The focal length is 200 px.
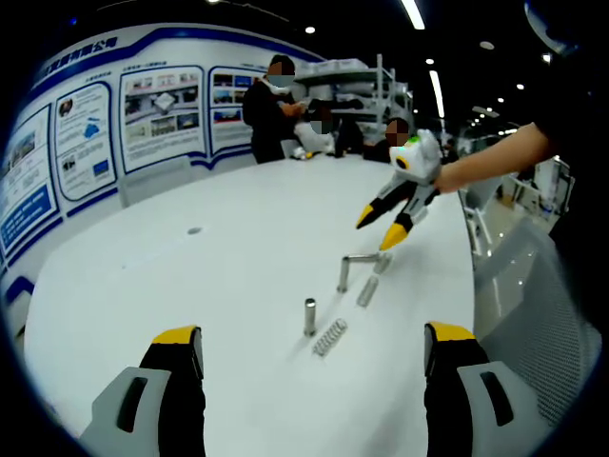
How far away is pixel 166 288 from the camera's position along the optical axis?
10.81 inches

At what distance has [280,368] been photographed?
183mm

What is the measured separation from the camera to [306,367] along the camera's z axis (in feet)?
0.61

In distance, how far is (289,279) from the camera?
31.5cm

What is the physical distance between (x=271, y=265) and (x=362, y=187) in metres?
0.56

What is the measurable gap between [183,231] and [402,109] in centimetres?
352.6

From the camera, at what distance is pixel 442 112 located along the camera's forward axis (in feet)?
11.17

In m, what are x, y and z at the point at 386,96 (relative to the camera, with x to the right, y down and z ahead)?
(1.100, -1.944, 2.240)

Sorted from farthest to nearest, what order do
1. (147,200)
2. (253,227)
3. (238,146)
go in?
(238,146) > (147,200) > (253,227)

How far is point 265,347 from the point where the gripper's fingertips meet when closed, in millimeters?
131

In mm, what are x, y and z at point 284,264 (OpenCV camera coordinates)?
(-44, 54, 348)

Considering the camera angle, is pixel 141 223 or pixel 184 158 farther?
pixel 184 158

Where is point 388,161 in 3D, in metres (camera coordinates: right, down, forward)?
(0.604, -0.548, 1.388)

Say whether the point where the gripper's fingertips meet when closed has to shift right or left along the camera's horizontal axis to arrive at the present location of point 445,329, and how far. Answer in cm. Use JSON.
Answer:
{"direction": "right", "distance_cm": 7.0}

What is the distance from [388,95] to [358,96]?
61.5cm

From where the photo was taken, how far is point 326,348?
20.6cm

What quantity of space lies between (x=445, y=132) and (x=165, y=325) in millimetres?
5463

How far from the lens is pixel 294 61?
226.7cm

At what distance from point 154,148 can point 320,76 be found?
87.24 inches

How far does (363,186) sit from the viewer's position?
2.589ft

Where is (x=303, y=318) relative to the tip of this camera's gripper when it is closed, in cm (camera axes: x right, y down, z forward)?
(-1.2, 5.3, 13.3)

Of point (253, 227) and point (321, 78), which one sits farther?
point (321, 78)

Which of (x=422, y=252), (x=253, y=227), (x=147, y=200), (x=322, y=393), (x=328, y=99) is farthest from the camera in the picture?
(x=328, y=99)

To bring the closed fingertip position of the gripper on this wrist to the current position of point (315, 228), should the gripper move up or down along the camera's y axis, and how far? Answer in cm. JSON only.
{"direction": "up", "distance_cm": 7.1}

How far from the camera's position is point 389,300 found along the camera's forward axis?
0.27 metres

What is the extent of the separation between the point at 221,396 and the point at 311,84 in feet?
11.61

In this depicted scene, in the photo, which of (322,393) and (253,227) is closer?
(322,393)
